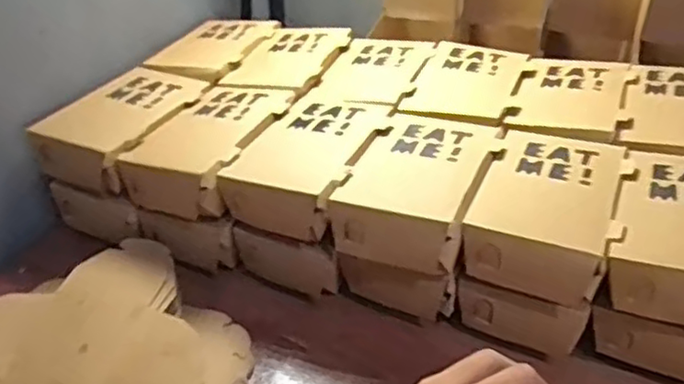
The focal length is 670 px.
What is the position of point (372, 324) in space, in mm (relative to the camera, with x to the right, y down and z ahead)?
(25, 109, 544)

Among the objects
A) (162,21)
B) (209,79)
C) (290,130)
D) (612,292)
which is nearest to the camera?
(612,292)

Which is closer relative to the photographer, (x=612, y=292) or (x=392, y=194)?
(x=612, y=292)

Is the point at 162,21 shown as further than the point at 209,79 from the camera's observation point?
Yes

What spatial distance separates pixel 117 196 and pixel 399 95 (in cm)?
26.0

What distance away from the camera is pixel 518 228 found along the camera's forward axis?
438 millimetres

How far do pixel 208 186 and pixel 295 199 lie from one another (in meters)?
0.072

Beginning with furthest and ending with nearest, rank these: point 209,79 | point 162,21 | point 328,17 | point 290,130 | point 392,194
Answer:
point 328,17 → point 162,21 → point 209,79 → point 290,130 → point 392,194

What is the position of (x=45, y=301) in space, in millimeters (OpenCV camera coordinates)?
(-227, 84, 509)

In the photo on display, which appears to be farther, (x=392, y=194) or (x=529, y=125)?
(x=529, y=125)

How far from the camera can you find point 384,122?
55.2 centimetres

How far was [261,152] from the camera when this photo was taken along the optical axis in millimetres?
526

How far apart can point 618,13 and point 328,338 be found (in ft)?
1.535

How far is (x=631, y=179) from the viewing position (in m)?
0.485

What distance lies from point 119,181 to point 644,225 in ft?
1.308

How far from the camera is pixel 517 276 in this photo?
44.4cm

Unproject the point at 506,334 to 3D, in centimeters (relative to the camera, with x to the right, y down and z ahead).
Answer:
(11.8, 10.3, 47.8)

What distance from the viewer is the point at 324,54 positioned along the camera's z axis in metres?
0.677

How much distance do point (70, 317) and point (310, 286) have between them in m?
0.179

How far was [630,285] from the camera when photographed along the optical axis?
0.421 metres

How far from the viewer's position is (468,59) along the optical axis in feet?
2.129

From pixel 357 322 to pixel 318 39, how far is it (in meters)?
0.309

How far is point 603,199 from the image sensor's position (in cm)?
46.3
